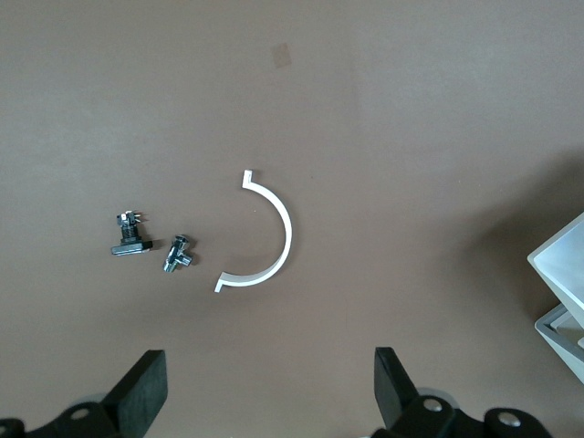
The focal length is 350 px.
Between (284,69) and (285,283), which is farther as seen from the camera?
(285,283)

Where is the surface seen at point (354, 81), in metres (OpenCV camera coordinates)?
(0.084, -0.198, 0.495)

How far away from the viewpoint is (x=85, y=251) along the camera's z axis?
1.834ft

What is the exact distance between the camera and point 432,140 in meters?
0.508

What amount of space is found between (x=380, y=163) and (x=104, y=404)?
1.538ft

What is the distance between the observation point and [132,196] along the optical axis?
0.538m

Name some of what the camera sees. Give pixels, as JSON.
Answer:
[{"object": "white half-ring", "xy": [288, 234]}]

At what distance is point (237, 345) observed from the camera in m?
0.584

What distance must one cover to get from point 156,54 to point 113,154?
15.9cm

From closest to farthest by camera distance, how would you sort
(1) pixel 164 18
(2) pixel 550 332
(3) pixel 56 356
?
(1) pixel 164 18, (2) pixel 550 332, (3) pixel 56 356

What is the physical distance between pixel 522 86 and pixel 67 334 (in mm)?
802

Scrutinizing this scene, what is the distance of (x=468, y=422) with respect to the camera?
104 mm

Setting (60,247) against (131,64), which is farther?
(60,247)

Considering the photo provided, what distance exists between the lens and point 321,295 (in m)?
0.562

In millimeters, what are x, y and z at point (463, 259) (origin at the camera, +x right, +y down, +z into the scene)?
(259, 56, 542)

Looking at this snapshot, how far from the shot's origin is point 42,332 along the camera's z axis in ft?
1.939

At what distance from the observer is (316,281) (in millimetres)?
557

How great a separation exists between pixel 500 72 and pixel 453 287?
319mm
